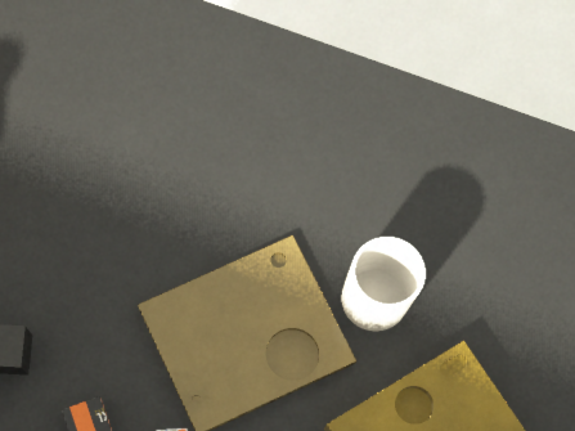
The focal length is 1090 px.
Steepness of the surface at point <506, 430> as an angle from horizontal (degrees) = 0
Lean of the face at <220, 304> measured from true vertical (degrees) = 90
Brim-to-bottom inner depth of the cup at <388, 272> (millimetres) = 78
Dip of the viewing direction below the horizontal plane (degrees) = 71
